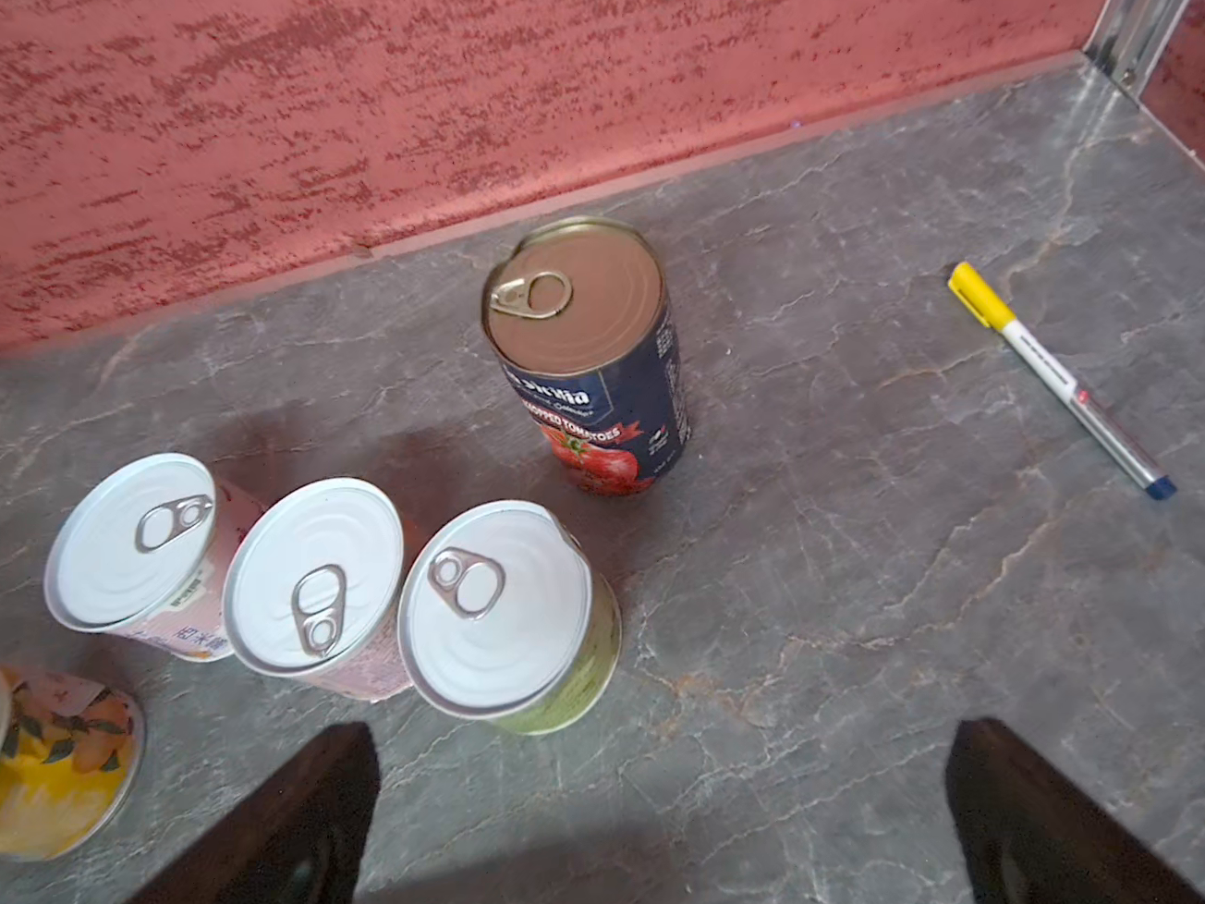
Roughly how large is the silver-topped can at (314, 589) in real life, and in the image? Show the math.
Actual size ~ 7.8 cm
Opposite edges: (311, 483), (318, 686)
Apparent size = sqrt((318 - 311)**2 + (686 - 483)**2) = 203 px
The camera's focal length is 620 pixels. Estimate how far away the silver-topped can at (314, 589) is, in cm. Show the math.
Depth = focal length * actual size / apparent size = 620 * 7.8 / 203 = 23.8 cm
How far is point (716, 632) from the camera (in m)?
0.277
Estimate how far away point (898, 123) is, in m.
0.418
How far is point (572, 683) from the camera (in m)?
0.238
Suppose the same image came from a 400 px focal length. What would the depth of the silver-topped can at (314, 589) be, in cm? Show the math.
Depth = focal length * actual size / apparent size = 400 * 7.8 / 203 = 15.4 cm
